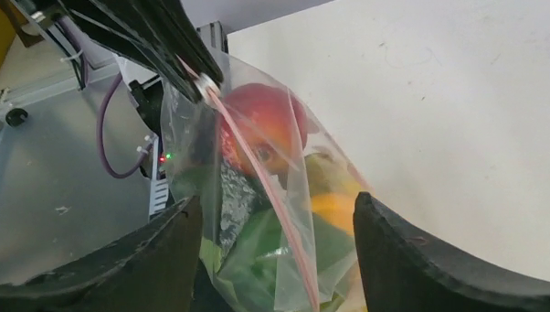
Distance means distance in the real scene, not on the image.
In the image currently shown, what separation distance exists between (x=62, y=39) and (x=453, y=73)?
2.279ft

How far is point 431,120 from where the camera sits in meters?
0.51

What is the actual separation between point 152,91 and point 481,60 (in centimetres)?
45.0

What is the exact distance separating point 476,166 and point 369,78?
8.07 inches

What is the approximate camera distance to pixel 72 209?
23.68 inches

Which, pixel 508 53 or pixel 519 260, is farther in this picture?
pixel 508 53

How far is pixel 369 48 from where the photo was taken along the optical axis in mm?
619

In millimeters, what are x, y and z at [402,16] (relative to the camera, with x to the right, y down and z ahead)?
(210, -230, 642)

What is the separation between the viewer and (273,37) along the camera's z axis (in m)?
0.70

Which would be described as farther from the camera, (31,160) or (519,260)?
(31,160)

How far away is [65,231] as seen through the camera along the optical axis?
0.58m

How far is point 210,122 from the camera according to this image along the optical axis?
0.712 feet

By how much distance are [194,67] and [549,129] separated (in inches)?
17.36

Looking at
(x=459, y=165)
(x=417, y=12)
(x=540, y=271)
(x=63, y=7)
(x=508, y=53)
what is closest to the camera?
(x=63, y=7)

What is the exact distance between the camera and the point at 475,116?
1.614ft

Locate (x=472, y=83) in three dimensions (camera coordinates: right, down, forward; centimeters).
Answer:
(26.6, -9.7, 52.3)

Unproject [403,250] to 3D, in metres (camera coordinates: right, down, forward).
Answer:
(0.030, 0.022, 0.091)

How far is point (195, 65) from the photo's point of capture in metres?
0.20

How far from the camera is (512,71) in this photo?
0.52 metres

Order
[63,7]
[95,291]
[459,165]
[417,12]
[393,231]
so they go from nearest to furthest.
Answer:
[95,291] → [393,231] → [63,7] → [459,165] → [417,12]

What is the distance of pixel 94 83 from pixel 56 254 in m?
0.37

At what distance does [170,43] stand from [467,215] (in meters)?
0.37

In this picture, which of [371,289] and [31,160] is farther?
[31,160]
